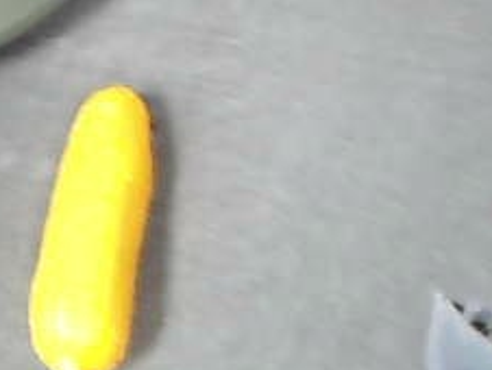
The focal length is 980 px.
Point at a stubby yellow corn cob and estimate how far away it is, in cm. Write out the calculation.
Pixel: (101, 203)
Edge pixels: (47, 226), (142, 241)
Span in pixels = sqrt((142 - 47)**2 + (241 - 226)**2) = 96 px
True span ~ 4.1 cm
Depth = focal length * true span / span in pixels = 980 * 4.1 / 96 = 41.9 cm
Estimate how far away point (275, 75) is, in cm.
45.3
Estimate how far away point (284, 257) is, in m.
0.412
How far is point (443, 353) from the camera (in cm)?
13.2
